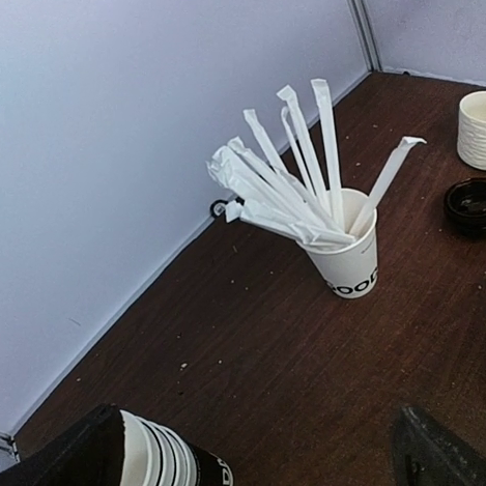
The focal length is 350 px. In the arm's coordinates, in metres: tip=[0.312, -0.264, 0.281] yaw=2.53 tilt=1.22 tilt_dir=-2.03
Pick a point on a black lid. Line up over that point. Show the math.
Black lid: pixel (477, 203)
Where the gripper would land: (367, 482)
Offset right in the picture ~ 0.206 m
Offset up in the picture ~ 0.283 m
Picture right, in the arm's axes = (cos(yaw), sin(yaw)) = (cos(2.53), sin(2.53)) = (-0.819, 0.574)
Picture up, in the arm's axes = (-sin(yaw), cos(yaw)) = (-0.574, -0.819)
Move = offset right * picture right + offset up * picture up = 0.206 * (-0.819, 0.574) + 0.283 * (-0.574, -0.819) = (-0.331, -0.114) m
Goal = tip + move = (0.312, -0.264) + (-0.331, -0.114) = (-0.019, -0.378) m
Distance to move = sqrt((-0.331)**2 + (-0.114)**2) = 0.350 m
Already lined up (within 0.02 m)? 0.350 >= 0.02, so no
